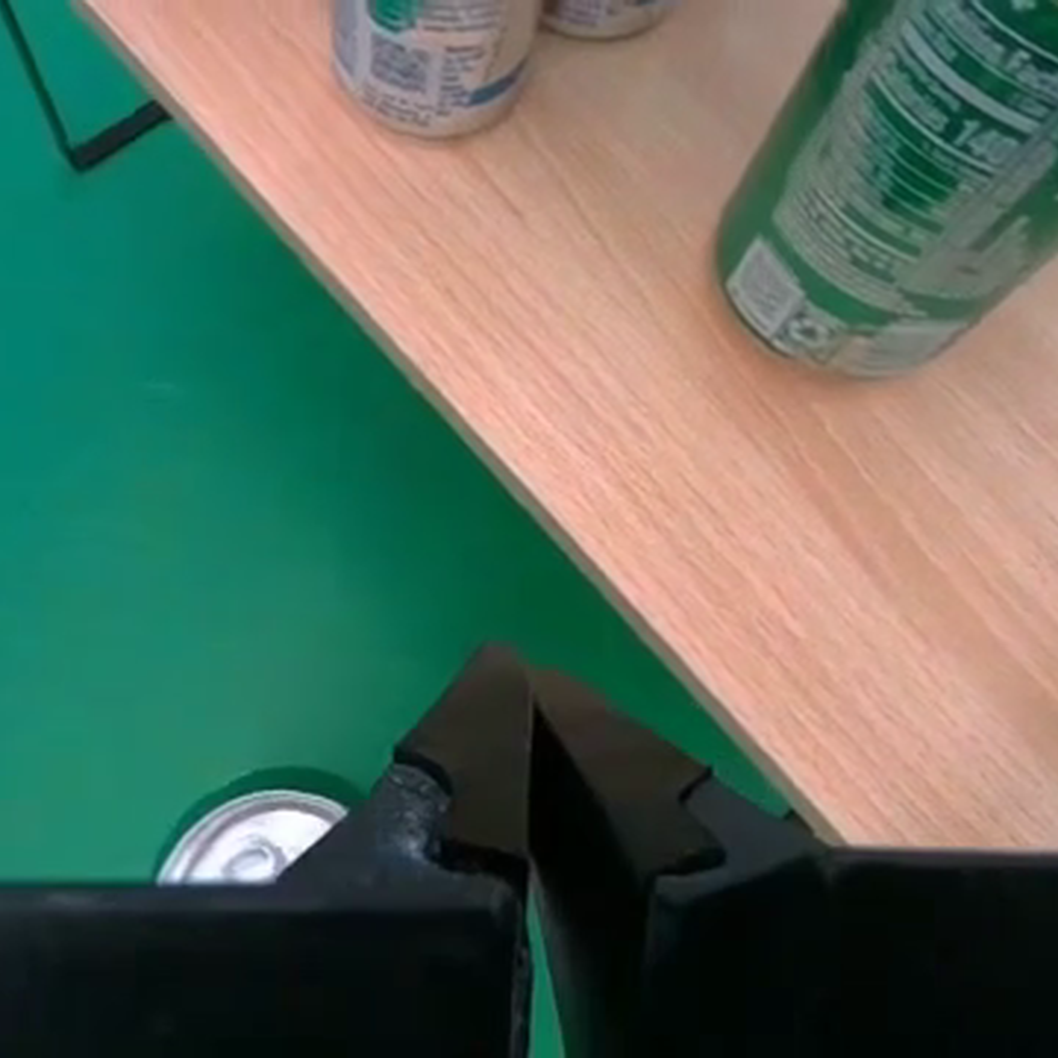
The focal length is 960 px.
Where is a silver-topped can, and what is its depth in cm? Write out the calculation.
Position in the image: (427, 54)
Edge pixels: (336, 69), (524, 69)
Size in the image = 524 − 336 = 188 px
Real size ≈ 4.7 cm
Distance from the camera = focal length × real size / size in the image = 960 × 4.7 / 188 = 24.0 cm
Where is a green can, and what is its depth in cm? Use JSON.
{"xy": [983, 116], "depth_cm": 15.4}
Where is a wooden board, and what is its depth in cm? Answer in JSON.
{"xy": [950, 568], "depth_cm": 22.9}
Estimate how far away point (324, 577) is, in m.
0.363
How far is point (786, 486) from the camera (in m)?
0.232
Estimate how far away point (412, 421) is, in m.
0.383
